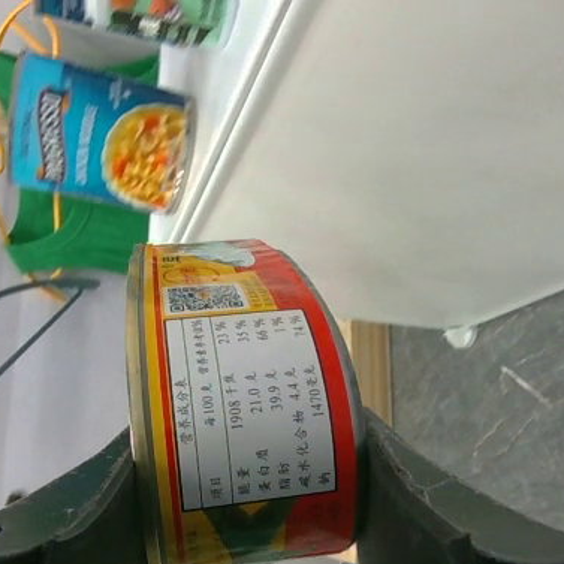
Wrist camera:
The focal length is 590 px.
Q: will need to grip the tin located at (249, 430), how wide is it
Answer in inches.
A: 1.8 inches
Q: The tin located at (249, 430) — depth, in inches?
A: 4.5 inches
